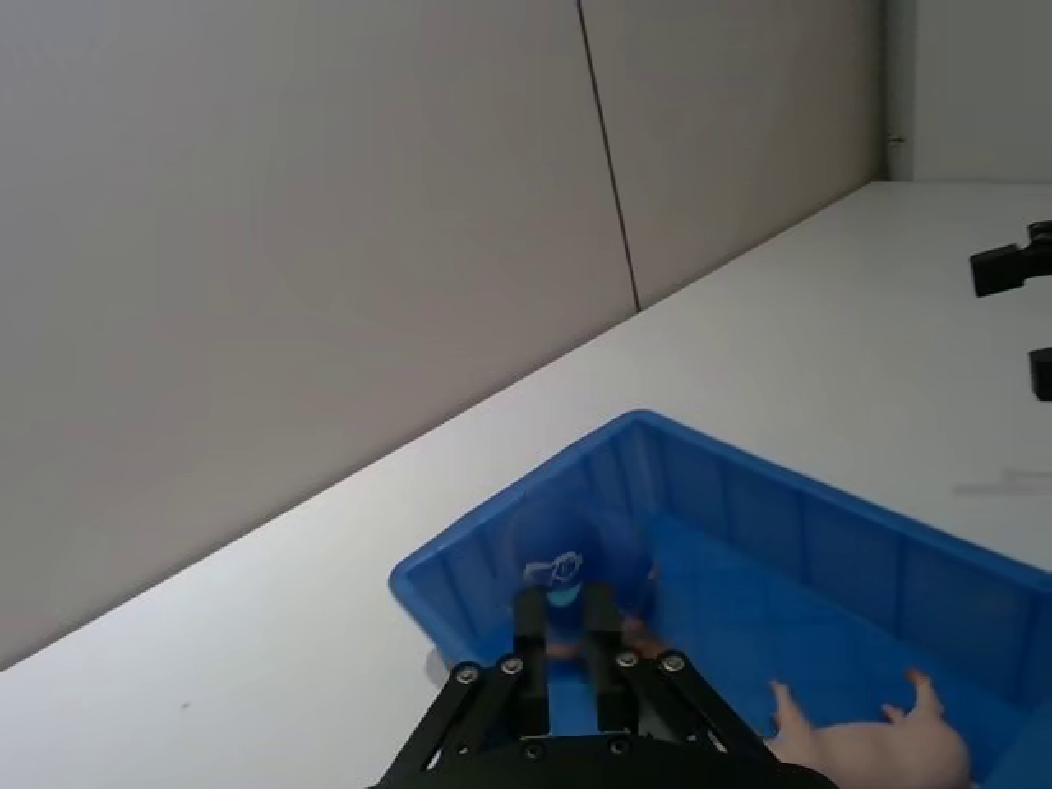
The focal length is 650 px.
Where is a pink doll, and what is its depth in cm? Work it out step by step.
Pixel: (858, 747)
Opposite edges: (779, 729), (954, 729)
Size in the image = 954 − 779 = 175 px
Physical size ≈ 6.0 cm
Distance = focal length × physical size / size in the image = 650 × 6.0 / 175 = 22.3 cm
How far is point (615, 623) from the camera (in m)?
0.158
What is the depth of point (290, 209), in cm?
46.1
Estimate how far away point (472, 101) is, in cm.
51.8
